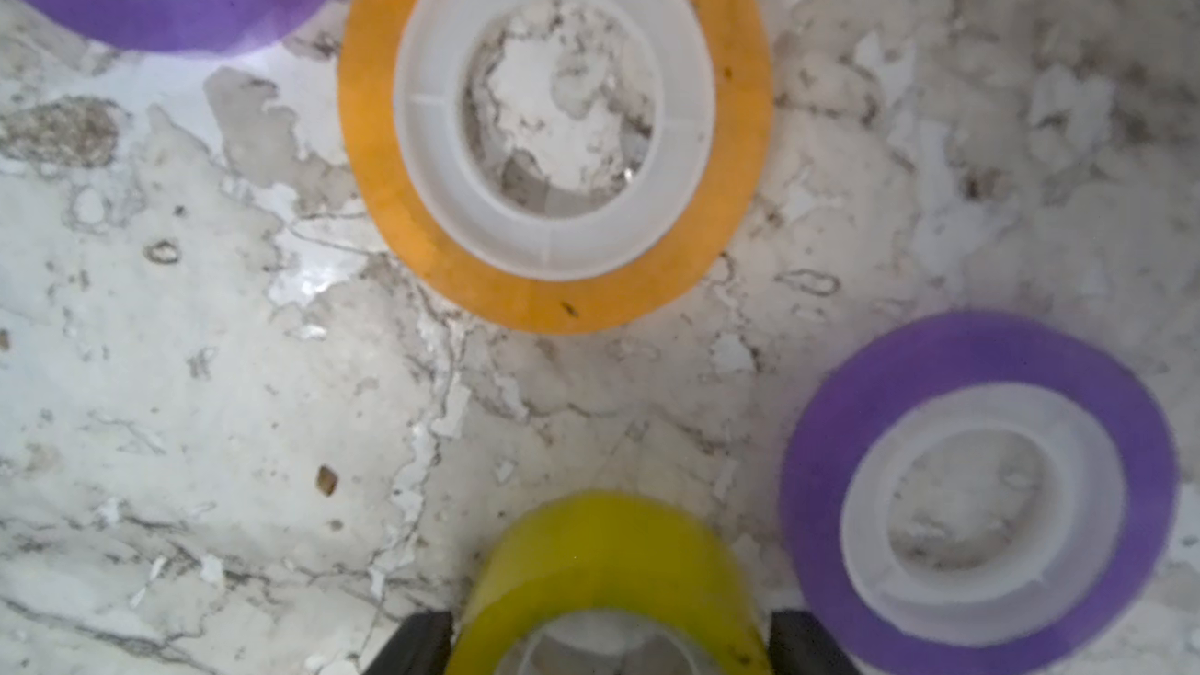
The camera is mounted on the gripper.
- the purple roll seen at column 972, row 369 - width: 2.1 in
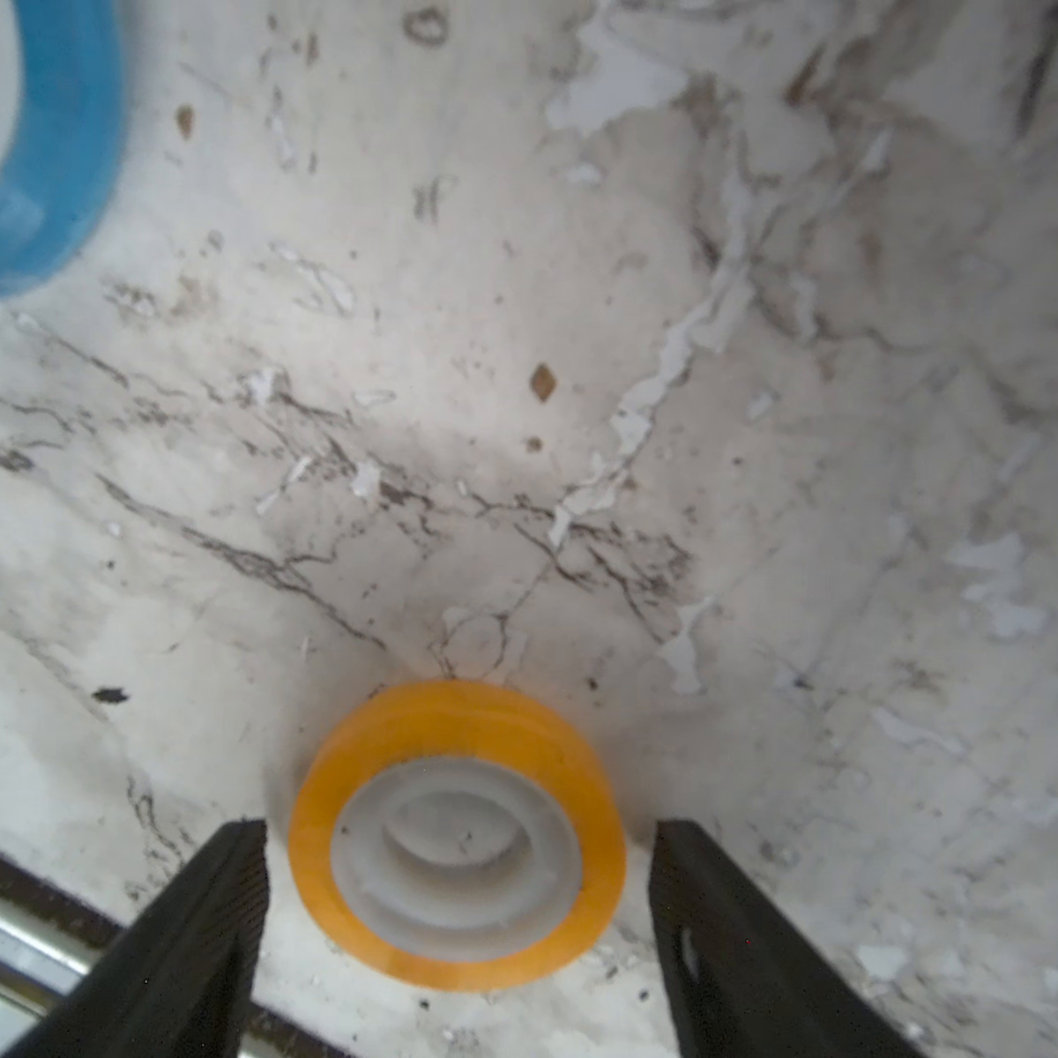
- the orange tape roll seen at column 458, row 839 - width: 2.1 in
